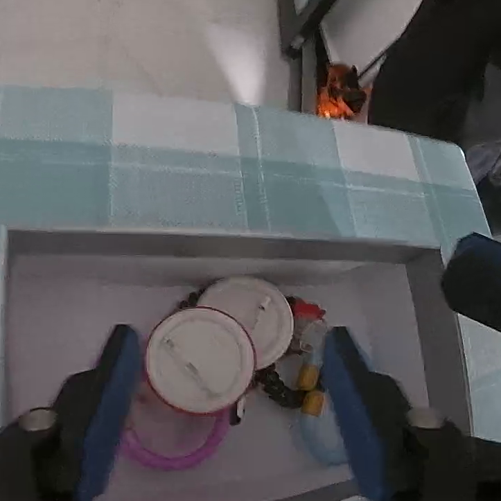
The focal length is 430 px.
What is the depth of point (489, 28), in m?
0.33
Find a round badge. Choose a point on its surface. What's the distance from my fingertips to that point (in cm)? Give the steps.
Where the fingertips would meet: pixel (228, 345), depth ≈ 13.1 cm
Round badge: pixel (200, 356), depth ≈ 15.7 cm
Forward = object depth - fingertip depth = 15.7 - 13.1 = 2.6 cm
Right of the fingertips ≈ -1.1 cm
Down from the fingertips ≈ 1.2 cm
Straight-line distance = sqrt(forward^2 + right^2 + down^2) = sqrt(2.6^2 + (-1.1)^2 + 1.2^2) = 3.1 cm
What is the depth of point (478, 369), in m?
0.25
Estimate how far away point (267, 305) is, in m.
0.18
